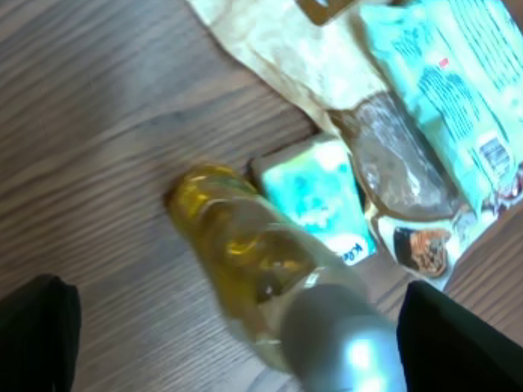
Q: Is the pale blue packet near (x=448, y=44) at a distance of less than 30 cm from the tips of the gripper fingers? Reply YES or NO.
A: YES
